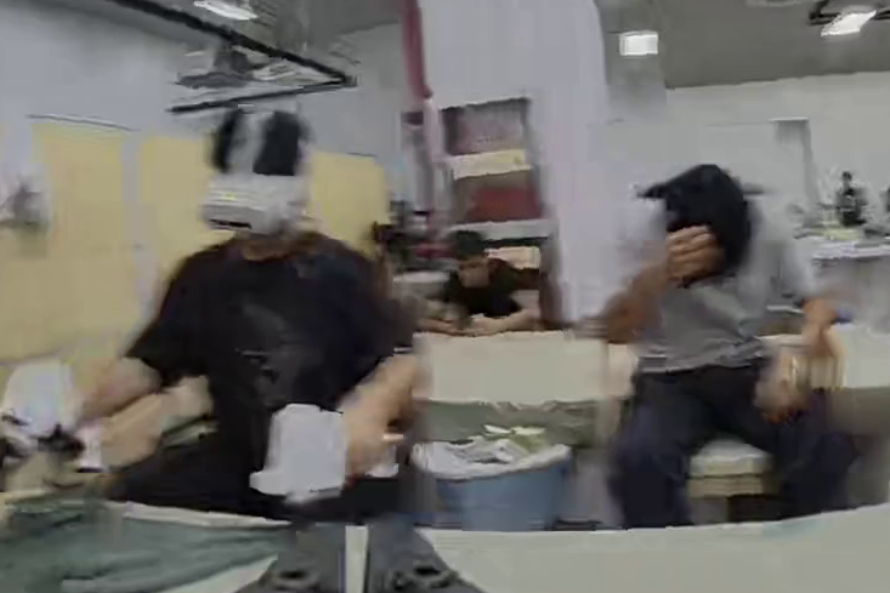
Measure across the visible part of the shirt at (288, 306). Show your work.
Real size ~ 40.9 cm
Endpoints: (207, 381), (351, 250)
Size in pixels = sqrt((351 - 207)**2 + (381 - 250)**2) = 195 px
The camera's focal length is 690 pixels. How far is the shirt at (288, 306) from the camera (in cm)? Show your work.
Distance from the camera = focal length * real size / size in pixels = 690 * 40.9 / 195 = 144.7 cm
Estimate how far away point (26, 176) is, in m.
1.697
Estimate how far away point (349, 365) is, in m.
1.373
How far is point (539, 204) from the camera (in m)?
3.852
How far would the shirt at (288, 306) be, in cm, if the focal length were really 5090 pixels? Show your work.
Distance from the camera = focal length * real size / size in pixels = 5090 * 40.9 / 195 = 1067.6 cm
